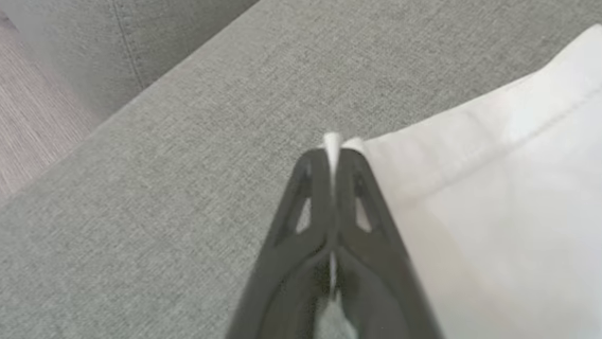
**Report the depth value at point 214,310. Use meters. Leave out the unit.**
0.165

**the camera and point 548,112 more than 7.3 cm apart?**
Yes.

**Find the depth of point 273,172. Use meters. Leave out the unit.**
0.184

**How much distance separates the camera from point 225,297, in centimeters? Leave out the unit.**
16.6

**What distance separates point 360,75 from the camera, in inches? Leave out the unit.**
7.7

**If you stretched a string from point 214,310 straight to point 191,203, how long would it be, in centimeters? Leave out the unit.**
4.0

